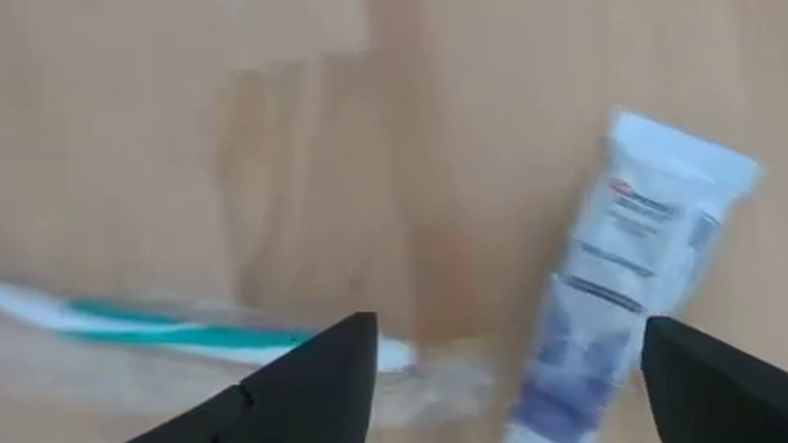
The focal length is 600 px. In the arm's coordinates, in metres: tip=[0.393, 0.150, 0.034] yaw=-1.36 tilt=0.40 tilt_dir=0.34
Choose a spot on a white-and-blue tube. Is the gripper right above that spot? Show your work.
White-and-blue tube: pixel (619, 305)
Spot straight below the gripper: (517, 314)
Gap right in the picture ≈ 0.022 m
Gap up in the picture ≈ 0.003 m
Picture right, in the arm's axes = (cos(yaw), sin(yaw)) = (cos(-1.36), sin(-1.36)) = (0.209, -0.978)
Picture up, in the arm's axes = (-sin(yaw), cos(yaw)) = (0.978, 0.209)
Move = gap right × picture right + gap up × picture up = 0.022 × (0.209, -0.978) + 0.003 × (0.978, 0.209) = (0.008, -0.021) m
Goal = tip + move = (0.393, 0.150) + (0.008, -0.021) = (0.401, 0.129) m
Length of the move = √(0.008² + (-0.021)²) = 0.022 m
Lined up (within 0.02 m)? 0.022 ≥ 0.02, so no
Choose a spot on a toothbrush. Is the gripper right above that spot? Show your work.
Toothbrush: pixel (104, 327)
Spot straight below the gripper: (517, 314)
Gap right in the picture ≈ -0.101 m
Gap up in the picture ≈ -0.003 m
Picture right, in the arm's axes = (cos(yaw), sin(yaw)) = (cos(-1.36), sin(-1.36)) = (0.209, -0.978)
Picture up, in the arm's axes = (-sin(yaw), cos(yaw)) = (0.978, 0.209)
Move = gap right × picture right + gap up × picture up = -0.101 × (0.209, -0.978) + (-0.003) × (0.978, 0.209) = (-0.024, 0.098) m
Goal = tip + move = (0.393, 0.150) + (-0.024, 0.098) = (0.369, 0.248) m
Length of the move = √((-0.024)² + 0.098²) = 0.101 m
Lined up (within 0.02 m)? 0.101 ≥ 0.02, so no
